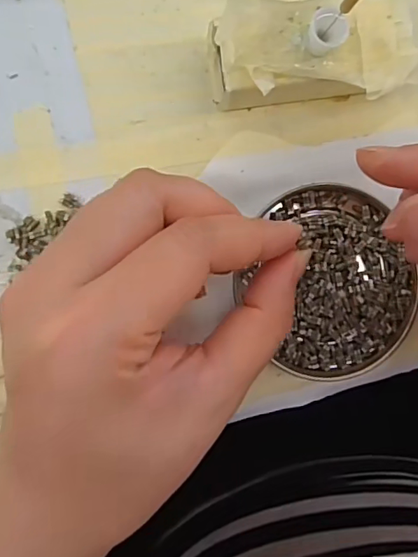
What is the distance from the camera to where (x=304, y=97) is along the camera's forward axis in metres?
0.207

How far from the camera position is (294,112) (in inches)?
8.27

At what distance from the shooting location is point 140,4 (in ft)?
0.666

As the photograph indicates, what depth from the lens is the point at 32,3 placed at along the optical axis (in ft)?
0.670

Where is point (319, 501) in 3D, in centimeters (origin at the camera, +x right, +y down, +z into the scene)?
(6.6, 12.4, 31.2)

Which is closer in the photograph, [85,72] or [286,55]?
[286,55]

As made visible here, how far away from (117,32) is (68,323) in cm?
13.5

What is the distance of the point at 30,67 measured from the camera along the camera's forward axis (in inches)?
8.16

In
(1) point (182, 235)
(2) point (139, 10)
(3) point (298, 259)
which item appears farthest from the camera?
(2) point (139, 10)

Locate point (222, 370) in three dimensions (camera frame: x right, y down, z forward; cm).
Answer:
(0.5, 2.6, 16.2)

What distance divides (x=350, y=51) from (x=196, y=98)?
0.069 metres

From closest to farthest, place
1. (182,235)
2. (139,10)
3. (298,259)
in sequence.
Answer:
1. (182,235)
2. (298,259)
3. (139,10)

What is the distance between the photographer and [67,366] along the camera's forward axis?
13.3 cm

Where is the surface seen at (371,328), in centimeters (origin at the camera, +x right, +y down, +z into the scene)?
(7.0, 2.0, 21.5)

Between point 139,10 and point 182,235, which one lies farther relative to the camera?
point 139,10

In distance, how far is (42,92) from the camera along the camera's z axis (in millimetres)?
209

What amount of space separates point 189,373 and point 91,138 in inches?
4.32

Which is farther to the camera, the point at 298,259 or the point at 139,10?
the point at 139,10

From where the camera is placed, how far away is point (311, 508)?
12.25 inches

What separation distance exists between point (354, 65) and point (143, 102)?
0.090 meters

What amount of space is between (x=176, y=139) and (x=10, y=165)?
67 mm

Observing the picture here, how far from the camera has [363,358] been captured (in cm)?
21.6
